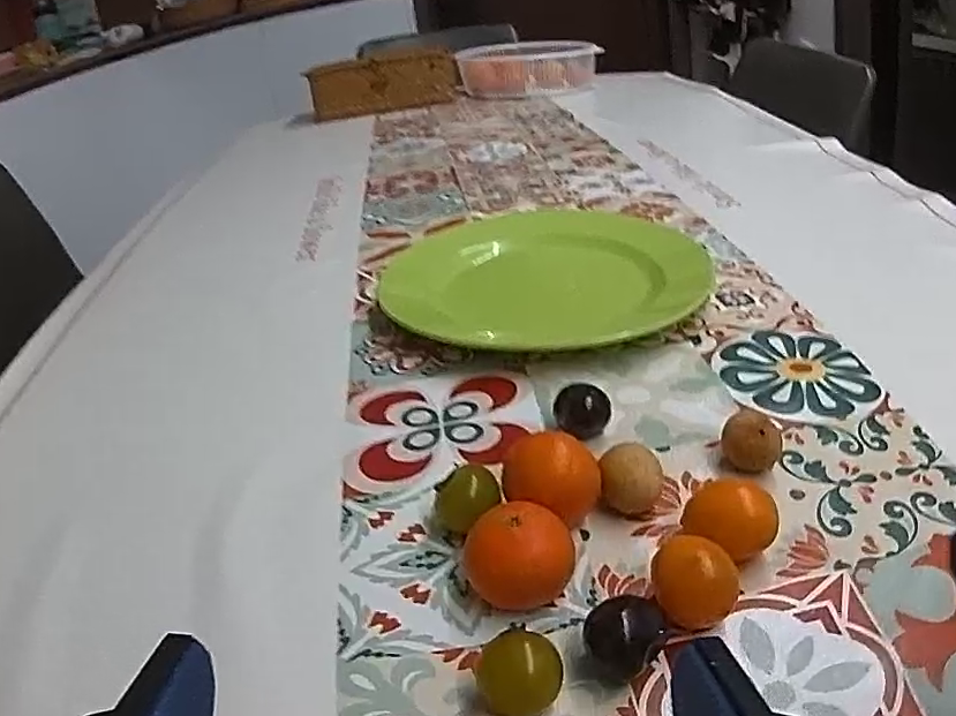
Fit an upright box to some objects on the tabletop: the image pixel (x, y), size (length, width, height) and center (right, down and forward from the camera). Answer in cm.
1. orange tomato: [695, 581]; [2.8, 2.6, 2.6]; [7.5, 8.0, 22.8] cm
2. orange tomato: [518, 556]; [3.6, 2.8, 3.2]; [1.5, 7.4, 24.3] cm

